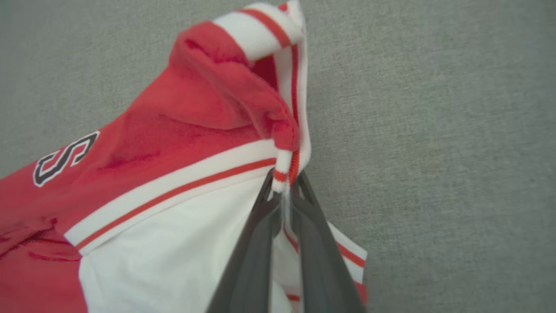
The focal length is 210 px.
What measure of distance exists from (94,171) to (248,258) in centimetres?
12.8

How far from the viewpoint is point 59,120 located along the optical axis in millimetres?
168

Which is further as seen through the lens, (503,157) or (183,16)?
(183,16)

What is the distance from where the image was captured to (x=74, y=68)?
176mm

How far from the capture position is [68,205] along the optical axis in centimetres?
13.0

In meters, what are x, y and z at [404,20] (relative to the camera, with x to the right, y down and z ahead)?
(0.078, -0.083, 0.128)

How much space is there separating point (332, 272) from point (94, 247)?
149mm

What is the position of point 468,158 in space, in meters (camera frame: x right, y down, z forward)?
(0.101, 0.002, 0.110)

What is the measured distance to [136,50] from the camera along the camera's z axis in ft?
0.54

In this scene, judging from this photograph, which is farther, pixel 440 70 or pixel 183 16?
pixel 183 16

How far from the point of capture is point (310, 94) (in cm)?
13.0

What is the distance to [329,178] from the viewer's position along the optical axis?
120 millimetres

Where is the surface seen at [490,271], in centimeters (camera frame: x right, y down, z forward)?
(10.7, 5.8, 10.1)

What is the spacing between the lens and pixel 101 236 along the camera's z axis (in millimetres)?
126

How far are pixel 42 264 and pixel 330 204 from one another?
0.20 meters

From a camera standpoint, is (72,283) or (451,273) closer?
(451,273)

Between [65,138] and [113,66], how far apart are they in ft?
0.23

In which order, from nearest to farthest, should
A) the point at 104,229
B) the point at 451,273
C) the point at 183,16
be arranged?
the point at 451,273 < the point at 104,229 < the point at 183,16

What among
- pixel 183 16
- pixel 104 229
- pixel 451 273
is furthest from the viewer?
pixel 183 16

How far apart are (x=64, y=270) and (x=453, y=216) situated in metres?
0.24

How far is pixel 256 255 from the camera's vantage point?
0.204 ft

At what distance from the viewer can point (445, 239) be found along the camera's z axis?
106mm

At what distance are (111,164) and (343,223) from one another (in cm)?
14.1
